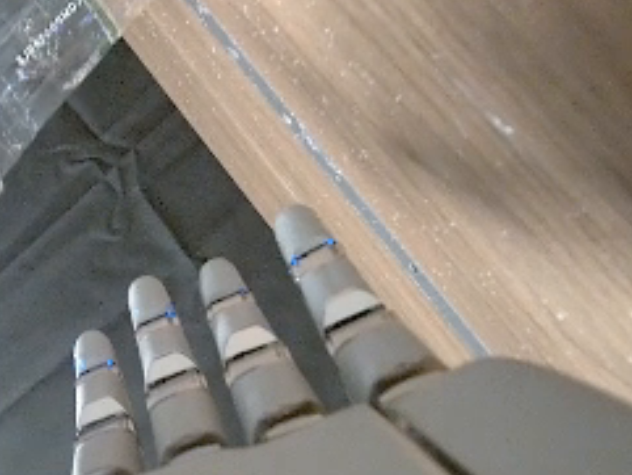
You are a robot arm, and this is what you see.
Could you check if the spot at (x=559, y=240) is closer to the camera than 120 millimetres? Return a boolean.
false
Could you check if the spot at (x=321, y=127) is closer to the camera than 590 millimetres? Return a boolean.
true
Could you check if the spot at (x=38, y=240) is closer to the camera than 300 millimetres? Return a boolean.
false
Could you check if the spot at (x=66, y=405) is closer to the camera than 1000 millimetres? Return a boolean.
true
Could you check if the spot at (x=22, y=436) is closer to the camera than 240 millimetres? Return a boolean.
false
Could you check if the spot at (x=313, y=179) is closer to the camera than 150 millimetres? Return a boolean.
false
